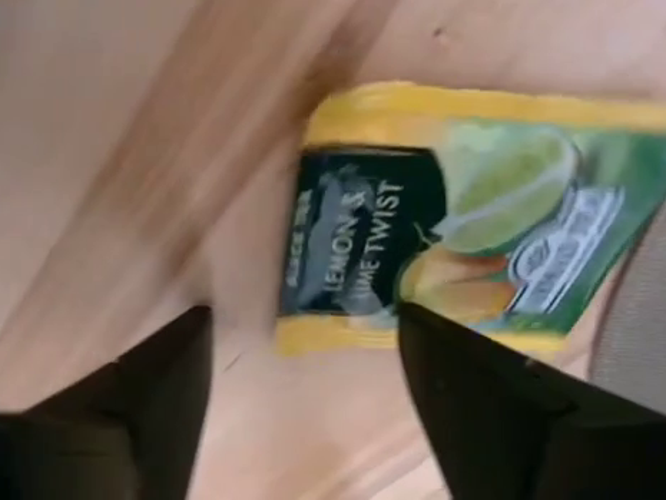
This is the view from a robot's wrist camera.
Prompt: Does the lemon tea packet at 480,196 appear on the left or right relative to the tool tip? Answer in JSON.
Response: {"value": "right"}

